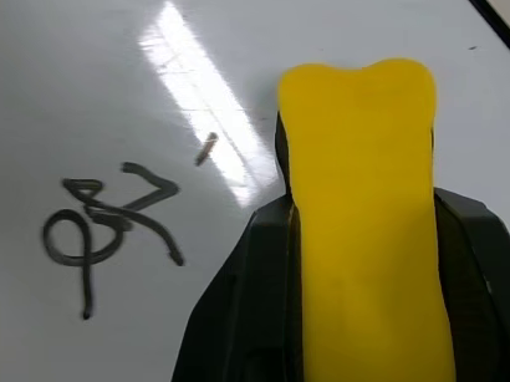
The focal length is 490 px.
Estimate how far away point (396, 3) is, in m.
0.12
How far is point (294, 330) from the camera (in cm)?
6.7
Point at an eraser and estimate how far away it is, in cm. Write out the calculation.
Pixel: (362, 243)
Edges: (299, 242), (437, 232)
Size in the image = √((437 − 299)² + (242 − 232)²) = 138 px
Real size ≈ 2.4 cm
Depth = focal length × real size / size in the image = 490 × 2.4 / 138 = 8.5 cm
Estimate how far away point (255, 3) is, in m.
0.12
